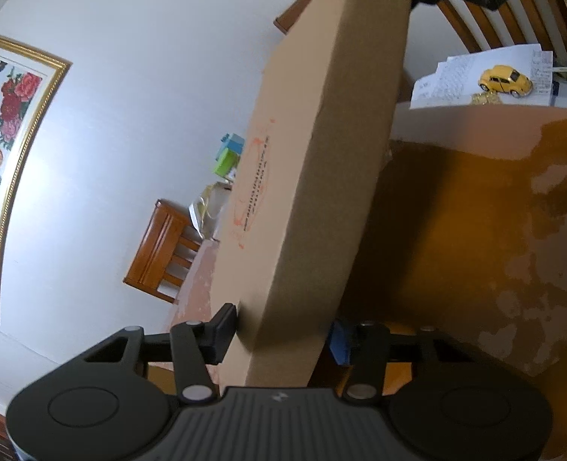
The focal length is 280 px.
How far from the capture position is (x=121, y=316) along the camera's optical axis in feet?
3.769

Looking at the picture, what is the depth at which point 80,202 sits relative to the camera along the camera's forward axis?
972mm

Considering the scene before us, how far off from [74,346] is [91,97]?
48.40 inches

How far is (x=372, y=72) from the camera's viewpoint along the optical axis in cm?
8.6

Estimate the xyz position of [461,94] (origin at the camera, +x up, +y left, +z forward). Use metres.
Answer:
(0.265, -0.341, 0.413)

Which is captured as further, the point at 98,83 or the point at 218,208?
the point at 98,83

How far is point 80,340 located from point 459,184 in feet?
5.295

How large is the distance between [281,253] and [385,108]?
0.216ft

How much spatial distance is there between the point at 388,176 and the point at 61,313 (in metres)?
1.511

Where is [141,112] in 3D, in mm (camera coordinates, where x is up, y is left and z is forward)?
(492, 583, 980)

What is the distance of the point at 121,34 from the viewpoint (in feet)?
2.750

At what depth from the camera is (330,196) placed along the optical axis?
0.098 m

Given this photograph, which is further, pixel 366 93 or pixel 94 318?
pixel 94 318

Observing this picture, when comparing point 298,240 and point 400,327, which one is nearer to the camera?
point 298,240

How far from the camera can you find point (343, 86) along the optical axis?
0.087 m

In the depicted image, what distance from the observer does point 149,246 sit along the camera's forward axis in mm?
1071

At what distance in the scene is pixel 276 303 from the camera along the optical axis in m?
0.107

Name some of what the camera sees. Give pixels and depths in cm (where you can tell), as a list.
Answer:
- wooden chair [162,254]: 109.4 cm
- wooden table [470,254]: 12.0 cm
- yellow toy car [505,80]
- flat brown cardboard box [331,179]: 9.6 cm
